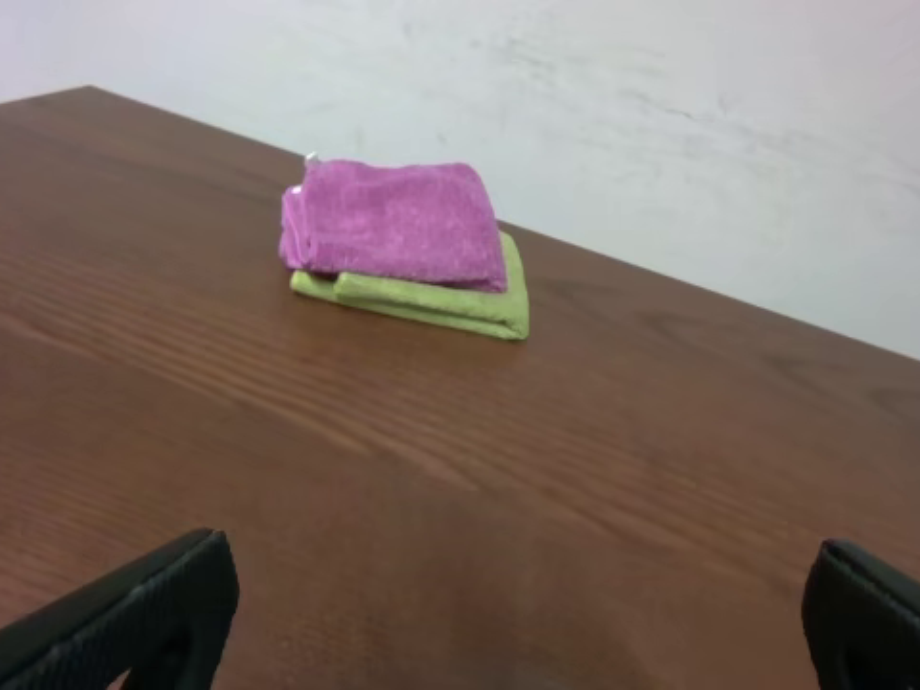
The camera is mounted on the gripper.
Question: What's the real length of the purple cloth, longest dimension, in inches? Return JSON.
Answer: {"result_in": 6.0}

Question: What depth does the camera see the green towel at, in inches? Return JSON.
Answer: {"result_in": 17.4}

